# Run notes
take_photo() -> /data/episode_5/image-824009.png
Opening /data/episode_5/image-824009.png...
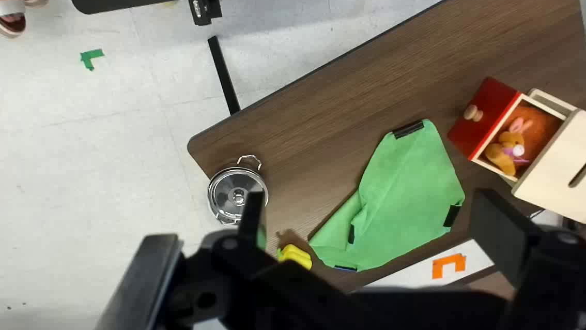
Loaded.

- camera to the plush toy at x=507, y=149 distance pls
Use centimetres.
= 56.1
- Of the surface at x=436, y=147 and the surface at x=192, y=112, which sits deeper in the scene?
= surface at x=192, y=112
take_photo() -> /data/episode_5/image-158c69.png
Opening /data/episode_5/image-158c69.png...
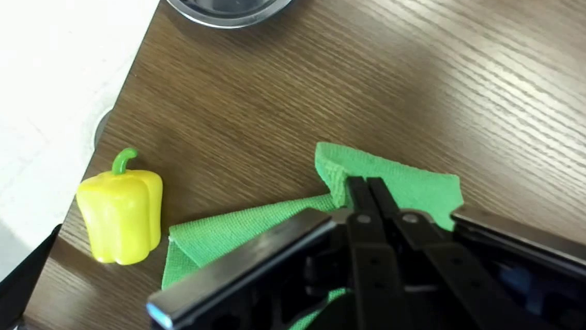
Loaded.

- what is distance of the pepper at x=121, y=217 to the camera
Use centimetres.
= 23.7
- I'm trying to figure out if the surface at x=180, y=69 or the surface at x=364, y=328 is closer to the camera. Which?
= surface at x=364, y=328
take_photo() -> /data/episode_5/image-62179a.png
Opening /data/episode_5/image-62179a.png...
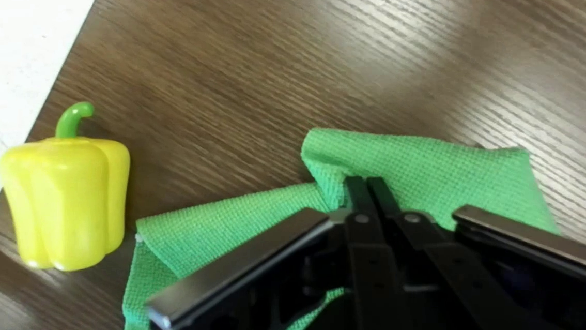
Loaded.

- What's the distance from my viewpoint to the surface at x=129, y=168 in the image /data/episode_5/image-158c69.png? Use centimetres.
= 27.1
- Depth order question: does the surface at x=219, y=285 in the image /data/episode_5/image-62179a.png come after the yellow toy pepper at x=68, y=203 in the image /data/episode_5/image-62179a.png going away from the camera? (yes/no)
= No
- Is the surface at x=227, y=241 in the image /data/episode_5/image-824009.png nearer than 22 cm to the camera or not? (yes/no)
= Yes
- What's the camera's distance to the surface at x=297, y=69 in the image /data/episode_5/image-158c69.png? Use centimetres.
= 24.8
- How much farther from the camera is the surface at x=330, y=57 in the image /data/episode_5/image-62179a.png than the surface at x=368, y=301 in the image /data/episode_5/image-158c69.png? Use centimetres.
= 10.9
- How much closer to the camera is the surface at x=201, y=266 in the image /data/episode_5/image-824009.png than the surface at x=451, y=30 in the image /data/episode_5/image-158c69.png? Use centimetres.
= 12.1
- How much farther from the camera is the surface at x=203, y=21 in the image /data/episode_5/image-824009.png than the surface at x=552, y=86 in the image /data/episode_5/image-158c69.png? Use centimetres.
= 29.5
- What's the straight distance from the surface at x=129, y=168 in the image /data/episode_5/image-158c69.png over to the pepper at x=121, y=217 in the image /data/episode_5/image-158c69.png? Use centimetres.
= 4.6
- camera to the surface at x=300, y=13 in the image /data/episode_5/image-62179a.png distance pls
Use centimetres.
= 18.7
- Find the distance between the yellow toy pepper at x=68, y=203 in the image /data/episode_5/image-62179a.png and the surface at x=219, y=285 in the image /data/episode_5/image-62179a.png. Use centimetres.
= 10.8
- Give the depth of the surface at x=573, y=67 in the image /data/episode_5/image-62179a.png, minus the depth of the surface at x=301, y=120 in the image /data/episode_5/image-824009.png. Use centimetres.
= -45.1
